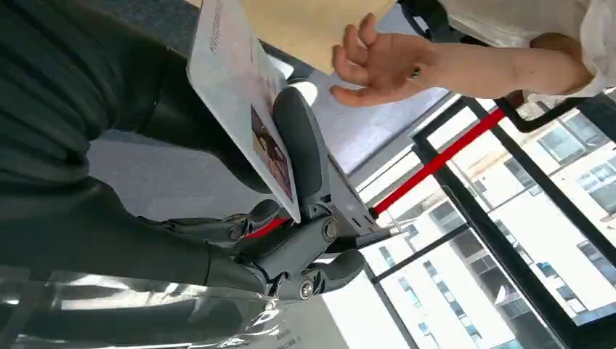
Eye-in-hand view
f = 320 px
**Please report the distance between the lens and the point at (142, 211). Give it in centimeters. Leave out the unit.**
211.7

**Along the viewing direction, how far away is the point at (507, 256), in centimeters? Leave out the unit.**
266.3

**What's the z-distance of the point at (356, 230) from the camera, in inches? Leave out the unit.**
44.8

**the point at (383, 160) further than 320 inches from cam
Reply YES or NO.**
NO

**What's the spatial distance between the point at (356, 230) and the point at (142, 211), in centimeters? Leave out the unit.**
162.4

